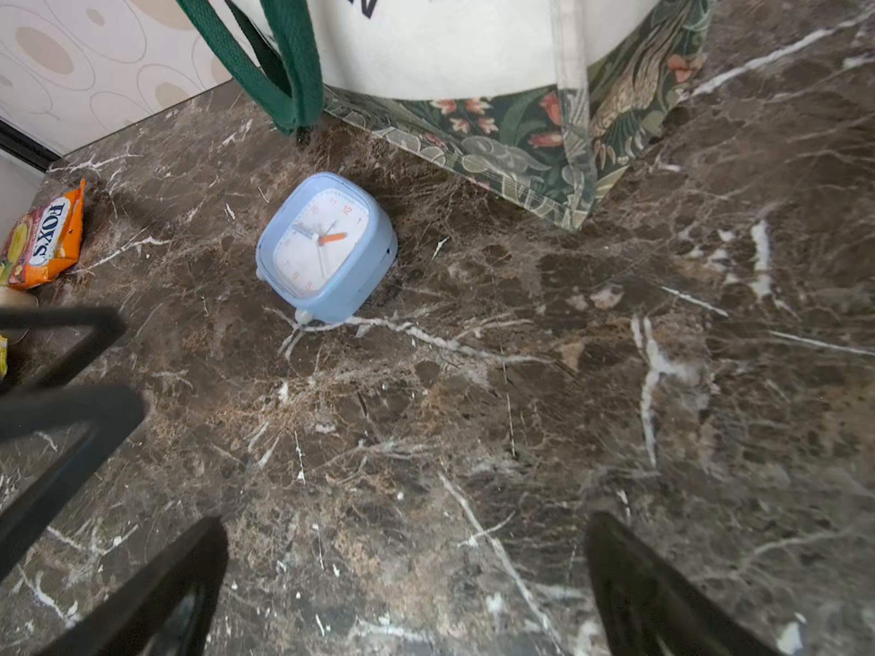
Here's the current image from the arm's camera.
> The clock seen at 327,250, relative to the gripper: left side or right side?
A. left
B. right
A
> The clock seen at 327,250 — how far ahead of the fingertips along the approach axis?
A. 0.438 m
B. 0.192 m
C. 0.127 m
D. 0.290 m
B
